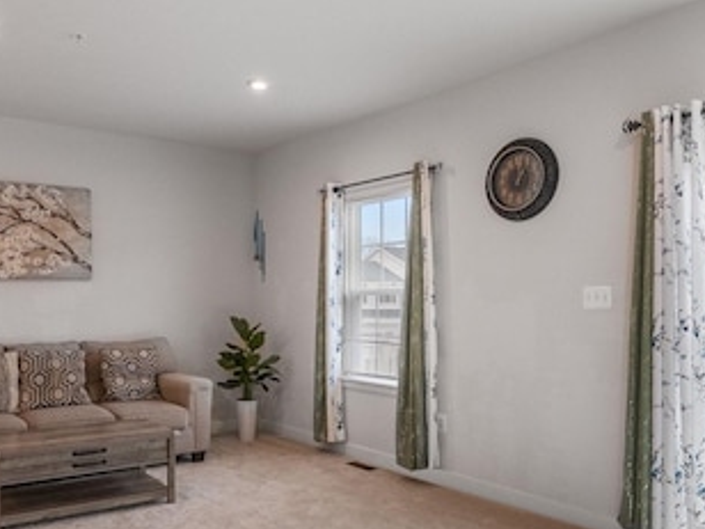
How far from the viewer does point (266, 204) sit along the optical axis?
635 cm

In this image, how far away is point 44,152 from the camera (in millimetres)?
5208

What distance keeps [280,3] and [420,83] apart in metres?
1.52

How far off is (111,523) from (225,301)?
2.99 metres

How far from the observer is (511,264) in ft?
14.0

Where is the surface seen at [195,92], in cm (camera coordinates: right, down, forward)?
(-112, -120, 461)

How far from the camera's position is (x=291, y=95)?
15.6 ft

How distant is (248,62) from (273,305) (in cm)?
268

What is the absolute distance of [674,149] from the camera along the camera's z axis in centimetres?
341

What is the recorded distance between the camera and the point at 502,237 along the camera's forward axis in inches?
170

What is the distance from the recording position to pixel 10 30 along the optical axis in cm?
344

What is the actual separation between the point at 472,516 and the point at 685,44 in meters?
2.74

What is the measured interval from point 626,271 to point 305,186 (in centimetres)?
298

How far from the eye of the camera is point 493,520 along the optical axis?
3.84 metres

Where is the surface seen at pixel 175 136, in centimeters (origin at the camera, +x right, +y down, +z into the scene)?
(-161, -114, 582)

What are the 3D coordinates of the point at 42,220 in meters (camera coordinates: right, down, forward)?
(-2.54, -0.36, 5.15)

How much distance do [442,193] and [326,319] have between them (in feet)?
4.74

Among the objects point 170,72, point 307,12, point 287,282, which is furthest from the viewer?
point 287,282

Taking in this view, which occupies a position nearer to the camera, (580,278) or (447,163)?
(580,278)

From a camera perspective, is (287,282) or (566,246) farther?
(287,282)

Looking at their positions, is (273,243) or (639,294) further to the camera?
(273,243)

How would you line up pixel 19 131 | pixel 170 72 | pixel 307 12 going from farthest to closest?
pixel 19 131 → pixel 170 72 → pixel 307 12

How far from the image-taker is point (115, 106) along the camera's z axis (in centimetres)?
486
